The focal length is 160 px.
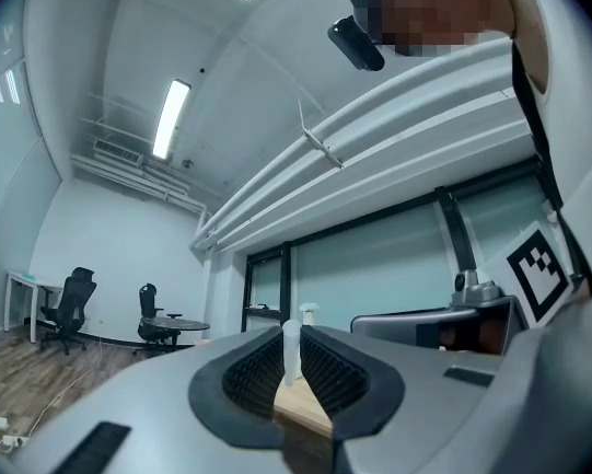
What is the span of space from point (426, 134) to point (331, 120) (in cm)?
64.8

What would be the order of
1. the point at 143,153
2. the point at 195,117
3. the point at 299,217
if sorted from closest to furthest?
1. the point at 299,217
2. the point at 195,117
3. the point at 143,153

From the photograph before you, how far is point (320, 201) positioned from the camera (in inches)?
58.10

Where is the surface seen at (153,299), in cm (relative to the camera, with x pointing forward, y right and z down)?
(167.6, -188.1, 82.8)

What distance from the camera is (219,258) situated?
282.4 centimetres

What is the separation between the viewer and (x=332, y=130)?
2.952ft

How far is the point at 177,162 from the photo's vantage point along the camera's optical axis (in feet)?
7.96

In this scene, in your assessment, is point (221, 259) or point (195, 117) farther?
point (221, 259)

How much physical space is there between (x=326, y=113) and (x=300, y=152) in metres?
1.07

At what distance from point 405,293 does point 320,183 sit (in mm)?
1099

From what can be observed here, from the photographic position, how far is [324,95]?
1.60 meters

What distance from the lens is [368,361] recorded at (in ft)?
0.21

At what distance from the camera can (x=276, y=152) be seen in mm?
2154

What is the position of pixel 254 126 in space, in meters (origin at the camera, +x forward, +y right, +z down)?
(2.004, -0.560, -1.540)

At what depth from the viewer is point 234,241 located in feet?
8.30

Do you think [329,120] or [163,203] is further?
[163,203]

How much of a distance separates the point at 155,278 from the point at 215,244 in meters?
1.21

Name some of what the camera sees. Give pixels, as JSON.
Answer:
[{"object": "straw", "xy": [291, 353]}]
